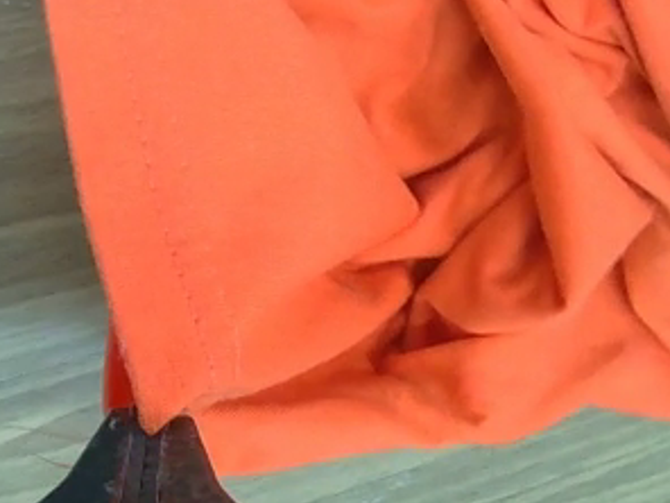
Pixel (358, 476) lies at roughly 25 cm from the camera.
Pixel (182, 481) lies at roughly 10 cm from the camera.
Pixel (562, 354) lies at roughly 23 cm from the camera.
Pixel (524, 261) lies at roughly 22 cm from the camera.
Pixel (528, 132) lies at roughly 21 cm from the camera.
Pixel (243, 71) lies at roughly 16 cm from the camera.
